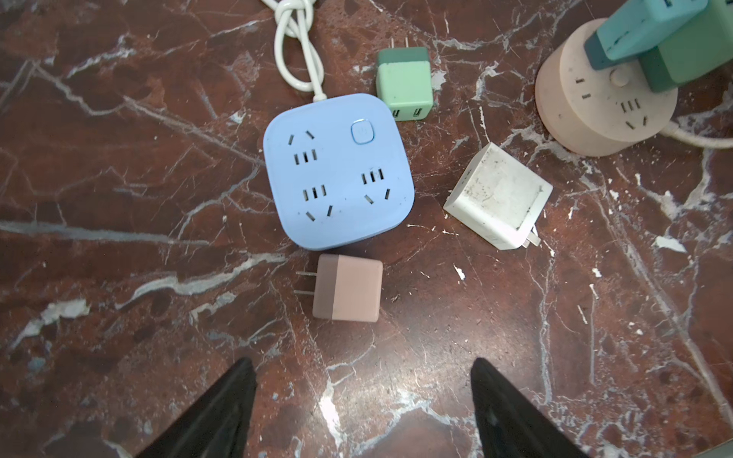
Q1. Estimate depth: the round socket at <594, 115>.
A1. Around 20.2 centimeters

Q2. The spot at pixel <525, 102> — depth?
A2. Around 23.2 centimeters

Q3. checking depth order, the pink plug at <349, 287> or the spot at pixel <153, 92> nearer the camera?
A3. The pink plug at <349, 287>

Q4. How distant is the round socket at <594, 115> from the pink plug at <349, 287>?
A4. Around 22.8 centimeters

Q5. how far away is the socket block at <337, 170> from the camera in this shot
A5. Around 18.2 centimeters

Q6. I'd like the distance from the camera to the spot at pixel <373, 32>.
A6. Around 23.1 centimeters

